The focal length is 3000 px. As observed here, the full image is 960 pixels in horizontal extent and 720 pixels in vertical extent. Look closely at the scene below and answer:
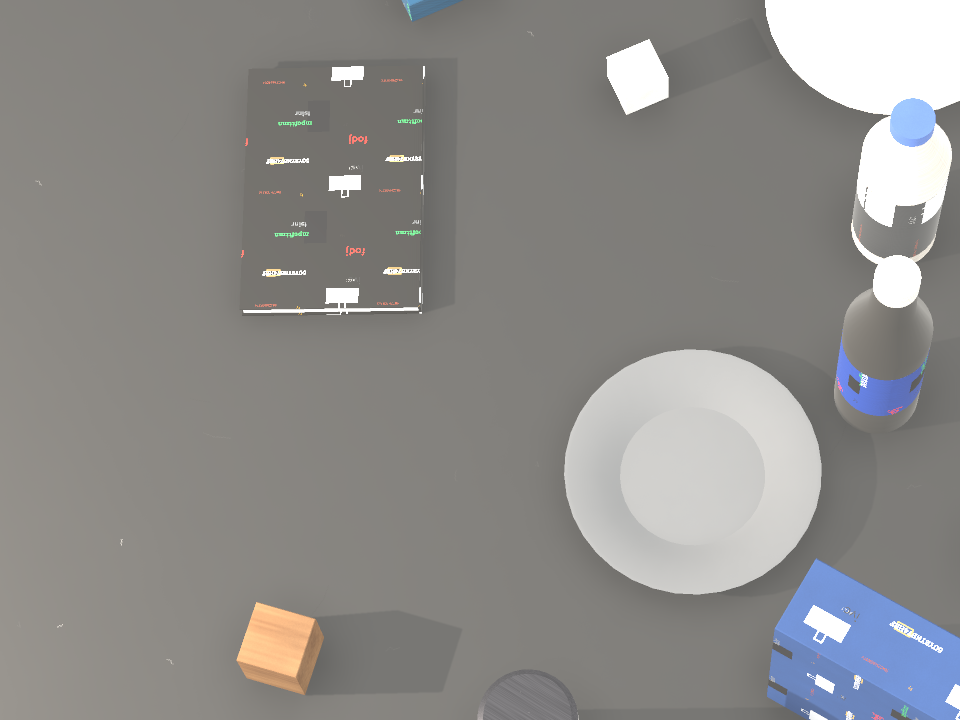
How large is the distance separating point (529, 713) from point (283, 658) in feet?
0.635

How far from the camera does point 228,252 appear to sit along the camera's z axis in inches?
87.14

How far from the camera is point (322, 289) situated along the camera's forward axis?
2.184 m

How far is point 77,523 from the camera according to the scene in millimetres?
2150

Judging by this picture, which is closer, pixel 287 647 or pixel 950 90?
pixel 287 647

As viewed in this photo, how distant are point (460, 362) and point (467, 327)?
2.7 cm

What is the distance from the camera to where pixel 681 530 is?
2115mm

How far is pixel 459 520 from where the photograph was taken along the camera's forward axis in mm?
2132

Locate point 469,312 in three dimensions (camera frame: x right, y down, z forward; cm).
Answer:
(-0.8, -3.5, 218.5)

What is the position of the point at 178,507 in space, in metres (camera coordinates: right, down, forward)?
(-0.216, 0.106, 2.149)

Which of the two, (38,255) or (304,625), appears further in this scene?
(38,255)

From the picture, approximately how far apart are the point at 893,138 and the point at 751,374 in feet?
0.707

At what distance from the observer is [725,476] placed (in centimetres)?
212.7

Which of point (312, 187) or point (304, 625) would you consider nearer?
point (304, 625)

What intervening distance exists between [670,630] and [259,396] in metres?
0.344

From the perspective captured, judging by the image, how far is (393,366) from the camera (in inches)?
85.63

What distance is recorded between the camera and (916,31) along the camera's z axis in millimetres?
2234
